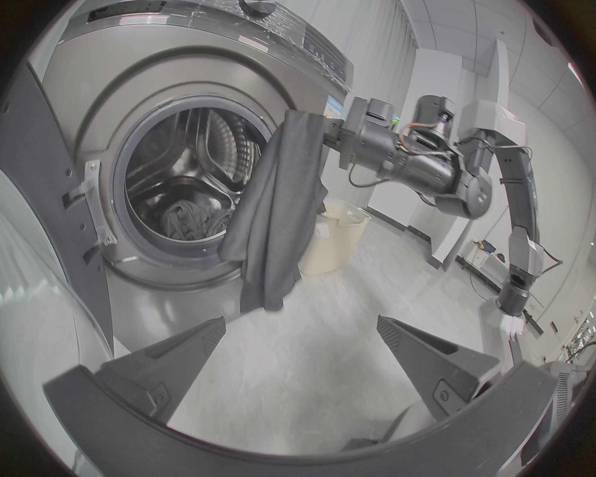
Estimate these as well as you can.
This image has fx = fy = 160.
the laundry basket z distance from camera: 760 millimetres
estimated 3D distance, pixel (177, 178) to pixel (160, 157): 85 millimetres
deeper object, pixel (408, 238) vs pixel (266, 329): pixel (408, 238)
